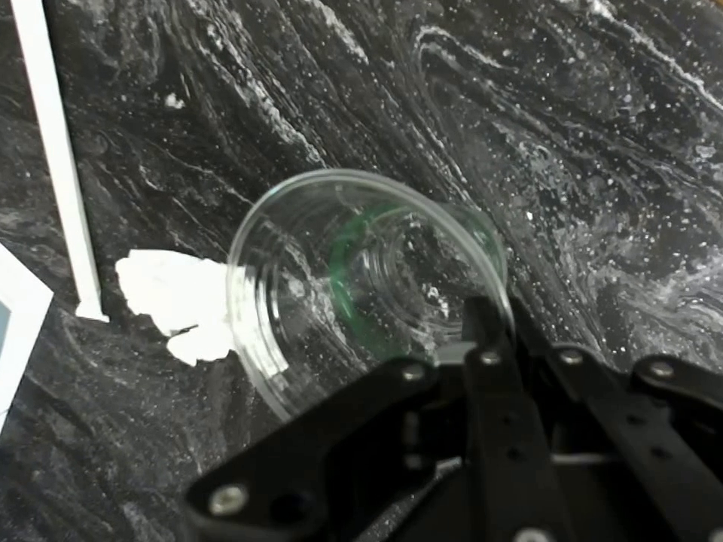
- Is the spot at 57,321 more remote from the camera than the spot at 12,78? (yes/no)
= yes
- How far away does the white stick near 60,165 sit from the point where this was shot, in inches? Digits only.
= 13.1
- what is distance of the spot at 691,391 to the camera
Give it in inches. Digits only.
= 4.3
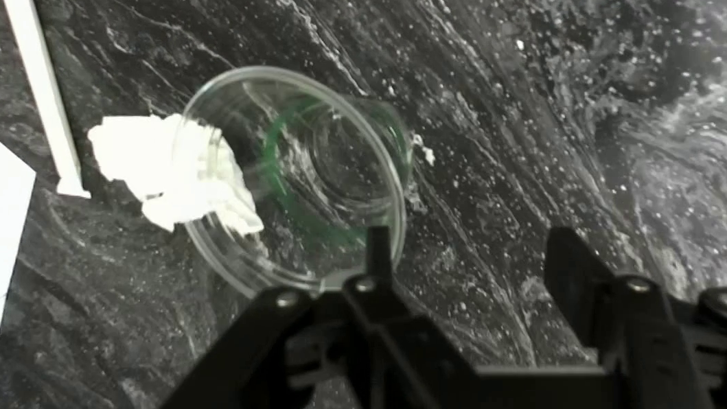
- Is the black countertop near 480,55 more remote from the camera than the crumpled white tissue near 131,152? (yes/no)
= no
- How far away does the spot at 206,369 sit from the point where this was shot, in inches? Digits only.
= 3.7
- what is distance of the spot at 49,29 to the camera
Give it in inches. Digits only.
= 11.3
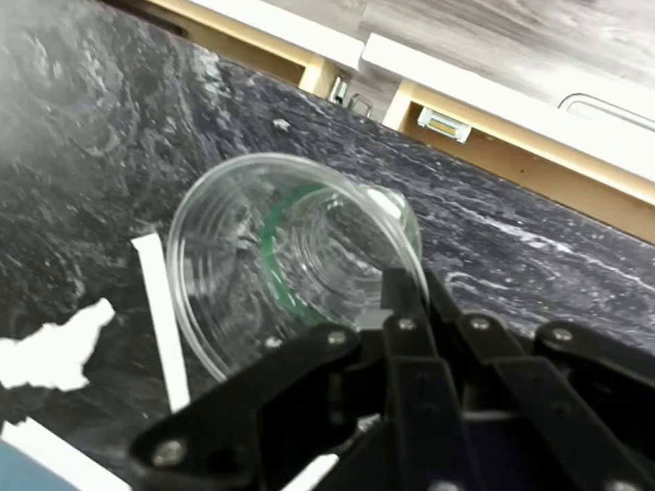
- Is the spot at 189,122 more remote from the camera than the spot at 492,61? (yes/no)
= no
- How far away does the spot at 36,46 sit from the point where this was shot, in inches? Digits only.
= 15.2
- what is distance of the spot at 363,84 to the camera
Give it in inches. Digits only.
= 15.6
